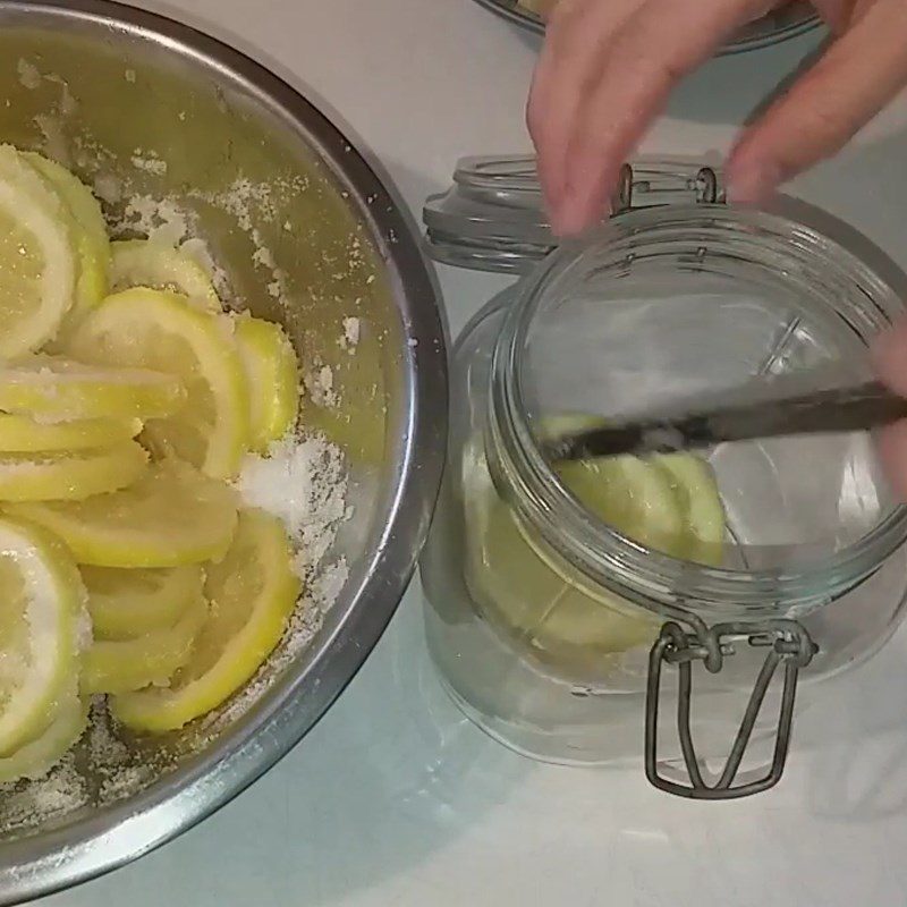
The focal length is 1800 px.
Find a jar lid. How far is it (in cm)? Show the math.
Pixel: (520, 218)
Opposite edges: (425, 229), (720, 172)
Size in the image = √((720 - 425)² + (229 - 172)²) = 300 px
Physical size ≈ 8.4 cm
Distance = focal length × physical size / size in the image = 1800 × 8.4 / 300 = 50.4 cm
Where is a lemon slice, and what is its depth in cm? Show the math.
Pixel: (145, 519)
Opposite edges: (9, 510), (234, 513)
Size in the image = √((234 - 9)² + (513 - 510)²) = 225 px
Physical size ≈ 6.0 cm
Distance = focal length × physical size / size in the image = 1800 × 6.0 / 225 = 48.0 cm
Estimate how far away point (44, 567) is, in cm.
45.5
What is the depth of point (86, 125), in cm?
51.0
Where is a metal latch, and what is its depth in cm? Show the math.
Pixel: (713, 658)
Opposite edges: (679, 796), (763, 621)
Size in the image = √((763 - 679)² + (796 - 621)²) = 194 px
Physical size ≈ 4.7 cm
Distance = focal length × physical size / size in the image = 1800 × 4.7 / 194 = 43.6 cm
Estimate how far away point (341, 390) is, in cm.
48.8
